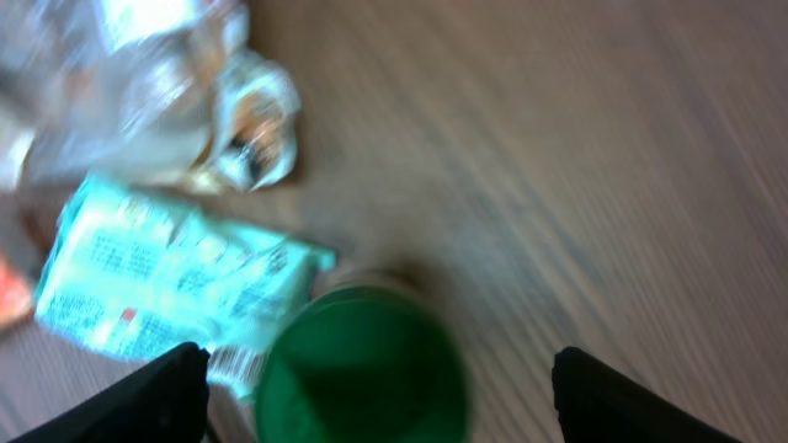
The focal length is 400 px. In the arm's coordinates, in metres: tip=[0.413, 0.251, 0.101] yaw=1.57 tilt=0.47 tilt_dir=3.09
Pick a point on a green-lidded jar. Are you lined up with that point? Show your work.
Green-lidded jar: pixel (365, 383)
Spot straight below the gripper: (388, 342)
Gap right in the image: about -0.007 m
Gap up in the image: about -0.011 m
Image right, in the arm's axes = (cos(yaw), sin(yaw)) = (cos(1.57), sin(1.57)) = (0.001, 1.000)
Image up, in the arm's axes = (-sin(yaw), cos(yaw)) = (-1.000, 0.001)
Move = gap right * image right + gap up * image up = -0.007 * (0.001, 1.000) + (-0.011) * (-1.000, 0.001) = (0.011, -0.007) m
Target = tip + move = (0.413, 0.251) + (0.011, -0.007) = (0.424, 0.244) m
Distance to move = sqrt(0.011^2 + (-0.007)^2) = 0.013 m
Lined up (within 0.02 m)? 0.013 < 0.02, so yes
